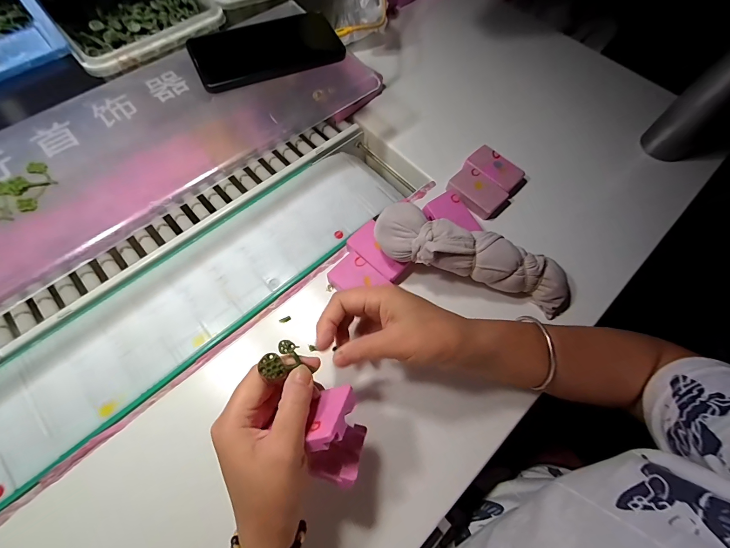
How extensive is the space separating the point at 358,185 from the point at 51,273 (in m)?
0.314

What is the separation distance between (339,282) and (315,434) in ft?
0.564

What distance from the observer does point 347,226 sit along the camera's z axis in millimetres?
394

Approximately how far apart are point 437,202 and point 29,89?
59.4cm

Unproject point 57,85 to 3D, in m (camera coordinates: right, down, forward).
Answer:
(-0.444, -0.271, 0.467)

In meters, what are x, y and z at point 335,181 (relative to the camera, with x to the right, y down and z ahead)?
(-0.038, -0.119, 0.418)

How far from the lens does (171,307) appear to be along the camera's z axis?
1.114ft

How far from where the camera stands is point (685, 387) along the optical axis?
26.1 centimetres

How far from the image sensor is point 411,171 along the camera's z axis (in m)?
0.461

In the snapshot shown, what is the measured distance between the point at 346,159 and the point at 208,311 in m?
0.264

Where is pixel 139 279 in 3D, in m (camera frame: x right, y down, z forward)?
(-0.249, 0.006, 0.357)

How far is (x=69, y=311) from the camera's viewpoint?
1.140 ft

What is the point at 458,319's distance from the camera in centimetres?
27.1

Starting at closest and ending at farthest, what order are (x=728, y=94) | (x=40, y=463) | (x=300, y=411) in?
(x=300, y=411), (x=40, y=463), (x=728, y=94)

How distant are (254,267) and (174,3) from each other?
335mm

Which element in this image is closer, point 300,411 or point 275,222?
point 300,411

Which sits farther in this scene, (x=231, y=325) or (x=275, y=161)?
(x=275, y=161)

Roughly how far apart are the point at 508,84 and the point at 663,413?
25.70 inches

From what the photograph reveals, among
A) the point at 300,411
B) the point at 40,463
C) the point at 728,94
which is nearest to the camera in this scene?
the point at 300,411

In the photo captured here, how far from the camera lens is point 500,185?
1.379 feet

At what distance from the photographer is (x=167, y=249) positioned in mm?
383

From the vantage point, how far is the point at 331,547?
27.7cm

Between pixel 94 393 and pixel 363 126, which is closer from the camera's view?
pixel 94 393
